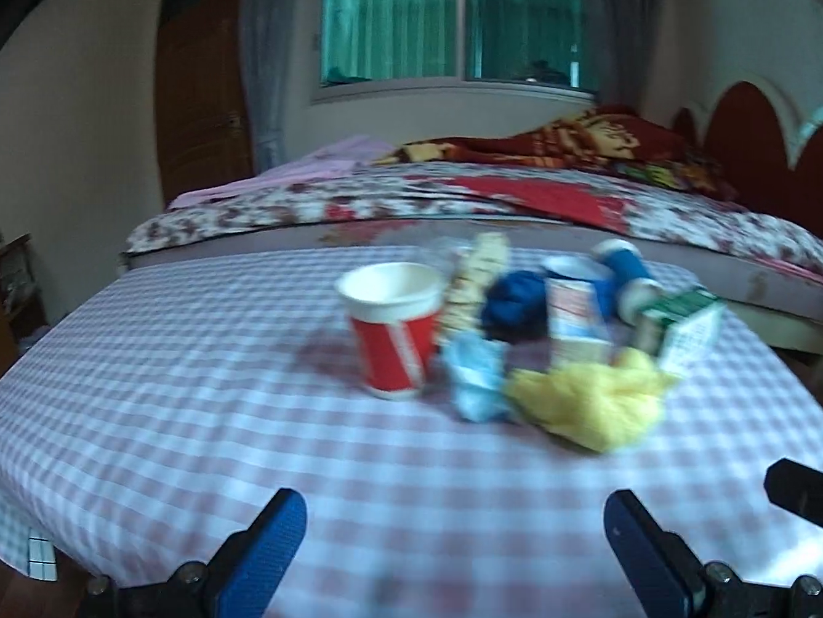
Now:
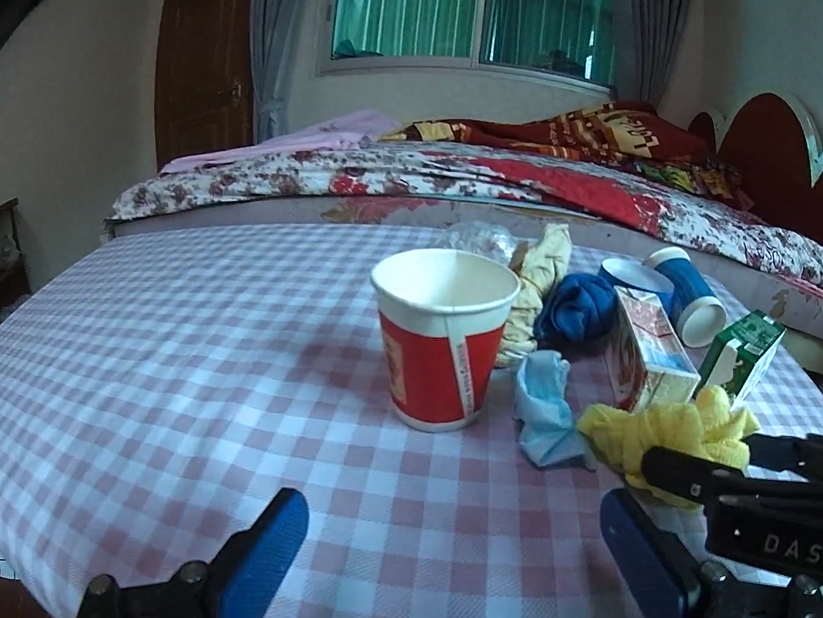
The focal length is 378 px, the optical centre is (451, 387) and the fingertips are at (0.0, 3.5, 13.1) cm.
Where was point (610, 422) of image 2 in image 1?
[529, 383]
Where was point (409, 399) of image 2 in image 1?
[373, 375]
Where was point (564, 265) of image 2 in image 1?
[502, 266]
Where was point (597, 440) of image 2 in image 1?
[520, 399]
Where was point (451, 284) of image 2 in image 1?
[400, 288]
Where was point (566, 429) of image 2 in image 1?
[489, 389]
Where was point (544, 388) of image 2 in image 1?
[469, 359]
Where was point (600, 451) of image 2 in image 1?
[524, 407]
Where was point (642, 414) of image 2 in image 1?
[556, 375]
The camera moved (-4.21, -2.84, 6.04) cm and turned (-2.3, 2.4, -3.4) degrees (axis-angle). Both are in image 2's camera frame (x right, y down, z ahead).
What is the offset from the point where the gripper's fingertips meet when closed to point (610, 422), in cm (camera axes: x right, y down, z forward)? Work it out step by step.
Match in image 1: (529, 383)
Lens distortion: too large to triangulate
Estimated depth ≈ 17.6 cm
Right of the camera ≈ 7.9 cm
Down from the camera ≈ 1.8 cm
From the fingertips = (right, down, depth) - fingertips = (7.9, 1.8, 17.6) - (0.0, 3.5, 13.1) = (7.9, -1.7, 4.5) cm
Between the fingers? no
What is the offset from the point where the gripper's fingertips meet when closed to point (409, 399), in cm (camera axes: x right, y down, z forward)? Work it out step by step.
Match in image 1: (373, 375)
Lens distortion: small
With the camera's turn undone = (373, 375) rotated by (2.3, -2.4, 3.4) degrees = (357, 354)
Shift in x = 357 - 409 = -52 px
Pixels from centre = 357 - 451 = -94 px
Depth = (focal length × move right - pixels from centre × move ahead) / shift = (378 × (-4.21) - (-94) × 6.04) / (-52) = (-1591.38 - (-567.76)) / (-52) = -1023.62 / (-52) = 19.7 cm
Right of the camera = (x - centre x) × depth / focal length = (409 - 451) × 19.7 / 378 = -2.2 cm
Down from the camera = (y - centre y) × depth / focal length = (399 - 387) × 19.7 / 378 = 0.6 cm
From the fingertips = (right, down, depth) - fingertips = (-2.2, 0.6, 19.7) - (0.0, 3.5, 13.1) = (-2.2, -2.9, 6.6) cm
Between the fingers? no
